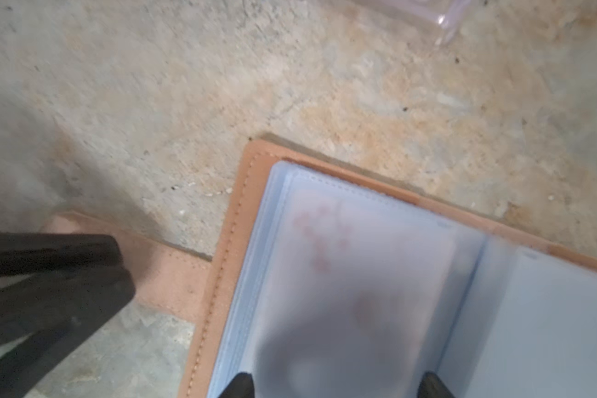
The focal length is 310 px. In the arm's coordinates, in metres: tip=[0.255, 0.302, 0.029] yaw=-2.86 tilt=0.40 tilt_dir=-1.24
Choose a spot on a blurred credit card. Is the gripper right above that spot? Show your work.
Blurred credit card: at (362, 281)
Going straight down, the gripper lands at: (335, 363)
Error right in the image ≈ 0.010 m
Error up in the image ≈ 0.027 m
Image right, in the arm's axes = (cos(yaw), sin(yaw)) = (cos(-2.86), sin(-2.86)) = (-0.961, -0.278)
Image up, in the arm's axes = (-sin(yaw), cos(yaw)) = (0.278, -0.961)
Move = error right × image right + error up × image up = 0.010 × (-0.961, -0.278) + 0.027 × (0.278, -0.961) = (-0.002, -0.029) m
New position = tip + move = (0.255, 0.302) + (-0.002, -0.029) = (0.253, 0.273) m
Length of the move = √((-0.002)² + (-0.029)²) = 0.029 m
Lined up (within 0.02 m)? 0.029 ≥ 0.02, so no
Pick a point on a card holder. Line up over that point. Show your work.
Card holder: at (235, 222)
Going straight down, the gripper lands at: (335, 363)
Error right in the image ≈ -0.035 m
Error up in the image ≈ 0.045 m
Image right, in the arm's axes = (cos(yaw), sin(yaw)) = (cos(-2.86), sin(-2.86)) = (-0.961, -0.278)
Image up, in the arm's axes = (-sin(yaw), cos(yaw)) = (0.278, -0.961)
Move = error right × image right + error up × image up = -0.035 × (-0.961, -0.278) + 0.045 × (0.278, -0.961) = (0.046, -0.034) m
New position = tip + move = (0.255, 0.302) + (0.046, -0.034) = (0.301, 0.268) m
Length of the move = √(0.046² + (-0.034)²) = 0.057 m
Lined up before moving (within 0.02 m)? 0.057 ≥ 0.02, so no
